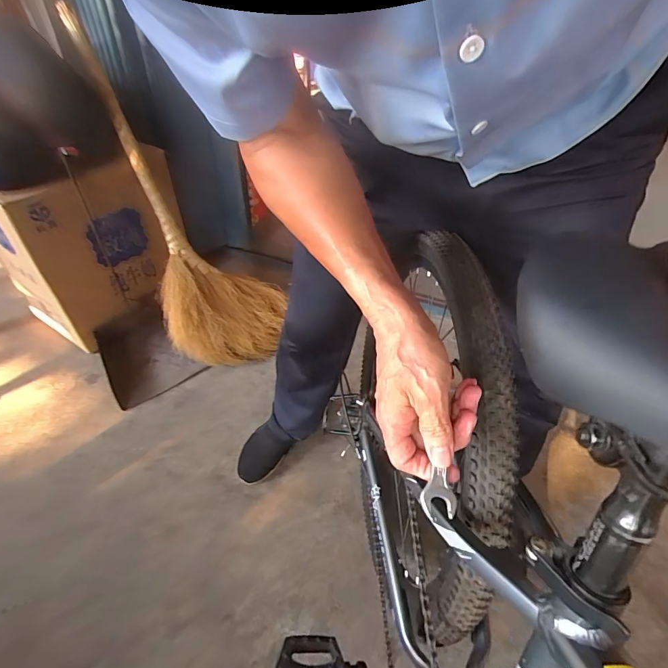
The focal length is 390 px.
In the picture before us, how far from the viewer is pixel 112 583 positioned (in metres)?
0.695

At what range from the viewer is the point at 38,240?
35.80 inches

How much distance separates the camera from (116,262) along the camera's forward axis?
1.062 m

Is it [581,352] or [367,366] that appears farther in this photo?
[367,366]

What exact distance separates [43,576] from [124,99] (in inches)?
46.23

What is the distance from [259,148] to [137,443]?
31.80 inches

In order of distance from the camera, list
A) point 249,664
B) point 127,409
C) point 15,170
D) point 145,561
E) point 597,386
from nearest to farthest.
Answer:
point 597,386
point 249,664
point 145,561
point 15,170
point 127,409

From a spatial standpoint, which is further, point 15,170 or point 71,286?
point 71,286

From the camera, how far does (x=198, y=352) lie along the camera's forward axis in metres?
1.070

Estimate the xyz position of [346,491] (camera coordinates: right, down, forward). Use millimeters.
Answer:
(27, 330, 828)

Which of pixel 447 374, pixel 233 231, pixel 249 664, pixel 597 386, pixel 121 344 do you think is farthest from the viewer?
pixel 233 231

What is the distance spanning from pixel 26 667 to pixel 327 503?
573 mm

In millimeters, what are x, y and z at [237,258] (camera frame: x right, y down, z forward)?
(-361, -283, 1457)

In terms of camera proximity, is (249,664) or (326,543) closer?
(249,664)

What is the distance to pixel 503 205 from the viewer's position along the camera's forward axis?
1.472 ft

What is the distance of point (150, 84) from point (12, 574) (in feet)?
4.215

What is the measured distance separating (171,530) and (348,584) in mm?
360

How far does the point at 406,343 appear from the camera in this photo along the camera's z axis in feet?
0.978

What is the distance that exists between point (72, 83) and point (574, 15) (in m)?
1.111

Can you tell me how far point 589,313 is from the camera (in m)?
0.209

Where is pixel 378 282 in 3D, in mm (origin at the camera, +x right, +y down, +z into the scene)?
(36, -42, 319)

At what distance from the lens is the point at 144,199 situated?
106.5cm

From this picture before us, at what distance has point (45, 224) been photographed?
917 millimetres
